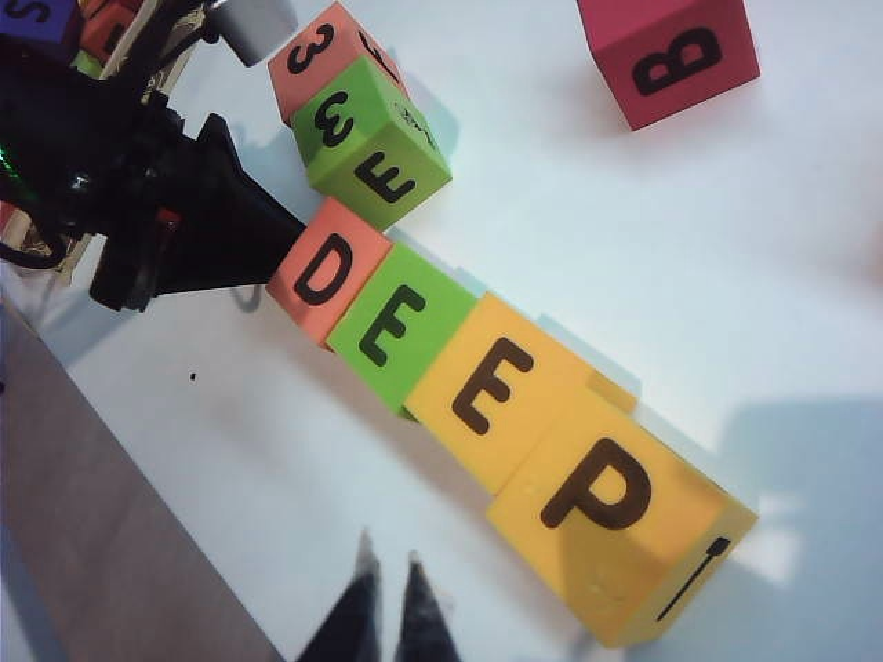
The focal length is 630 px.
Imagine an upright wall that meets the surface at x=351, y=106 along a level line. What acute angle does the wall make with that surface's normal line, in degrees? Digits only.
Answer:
1
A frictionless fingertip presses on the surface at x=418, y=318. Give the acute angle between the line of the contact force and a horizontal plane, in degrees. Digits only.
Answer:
89
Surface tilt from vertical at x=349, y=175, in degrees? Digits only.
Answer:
1
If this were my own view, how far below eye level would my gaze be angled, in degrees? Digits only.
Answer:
52
